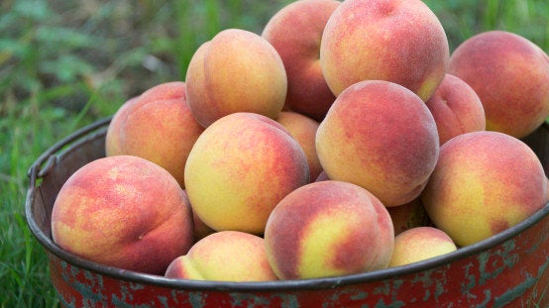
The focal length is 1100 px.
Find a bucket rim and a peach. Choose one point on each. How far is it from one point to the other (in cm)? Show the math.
Bucket rim: pixel (310, 282), depth ~ 54.1 cm
Peach: pixel (123, 215), depth ~ 60.9 cm
Difference in the image plane ~ 10.8 cm
Depth difference = 60.9 - 54.1 = 6.8 cm
Distance = sqrt(difference in the image plane**2 + depth difference**2) = sqrt(10.8**2 + 6.8**2) = 12.8 cm
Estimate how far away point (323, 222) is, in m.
0.564
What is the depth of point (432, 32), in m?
0.657
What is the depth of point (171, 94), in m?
0.732
